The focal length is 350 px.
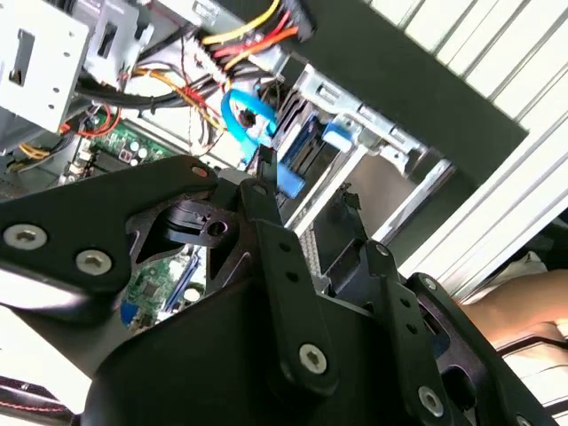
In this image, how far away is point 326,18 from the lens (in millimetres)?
157

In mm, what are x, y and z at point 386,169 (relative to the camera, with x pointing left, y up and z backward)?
(-85, 35, -288)

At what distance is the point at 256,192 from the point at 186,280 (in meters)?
0.35

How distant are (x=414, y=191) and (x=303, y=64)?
0.10 m

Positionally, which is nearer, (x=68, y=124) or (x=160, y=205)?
(x=160, y=205)

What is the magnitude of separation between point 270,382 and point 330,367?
0.44 inches

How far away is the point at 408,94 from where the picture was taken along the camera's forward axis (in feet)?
0.57

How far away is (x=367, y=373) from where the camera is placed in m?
0.07

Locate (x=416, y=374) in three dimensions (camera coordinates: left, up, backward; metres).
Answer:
(-0.028, -0.034, -0.072)

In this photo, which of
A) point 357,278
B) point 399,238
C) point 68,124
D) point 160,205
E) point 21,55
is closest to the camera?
point 160,205

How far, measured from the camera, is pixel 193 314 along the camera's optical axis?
0.07m

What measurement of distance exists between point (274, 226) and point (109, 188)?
0.137 feet

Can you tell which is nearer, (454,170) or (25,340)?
(25,340)

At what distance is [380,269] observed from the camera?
112mm

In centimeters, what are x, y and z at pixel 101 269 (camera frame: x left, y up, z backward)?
(3.3, -1.1, -6.4)

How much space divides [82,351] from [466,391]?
93 mm

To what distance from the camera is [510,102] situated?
351mm

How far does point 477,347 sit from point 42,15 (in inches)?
8.74

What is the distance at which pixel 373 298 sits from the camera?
0.10 meters

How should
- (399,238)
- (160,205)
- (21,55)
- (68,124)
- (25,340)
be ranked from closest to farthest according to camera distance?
1. (25,340)
2. (160,205)
3. (21,55)
4. (399,238)
5. (68,124)

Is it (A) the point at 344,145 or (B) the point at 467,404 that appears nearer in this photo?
(B) the point at 467,404

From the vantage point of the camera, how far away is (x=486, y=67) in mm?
334

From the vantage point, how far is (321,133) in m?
0.20
